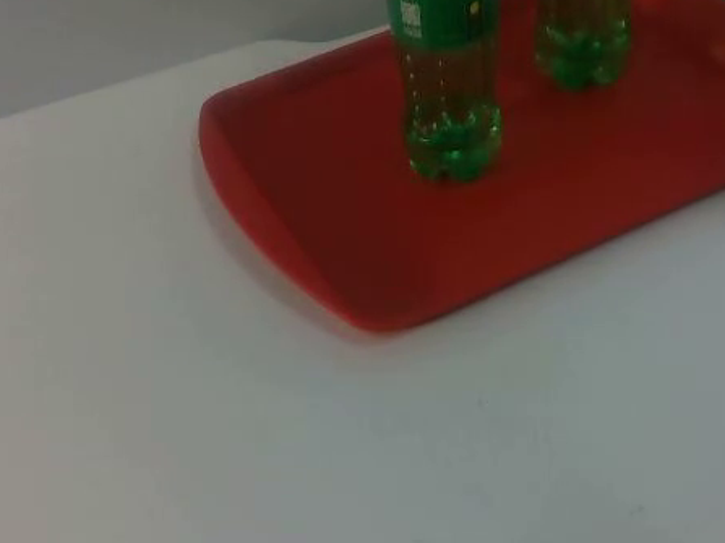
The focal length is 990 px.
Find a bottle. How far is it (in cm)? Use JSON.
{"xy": [441, 15], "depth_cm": 52.3}
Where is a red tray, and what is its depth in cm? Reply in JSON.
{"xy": [722, 96], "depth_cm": 65.8}
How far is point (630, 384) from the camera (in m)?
0.510
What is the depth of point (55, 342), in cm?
55.2
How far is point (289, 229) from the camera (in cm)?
56.0
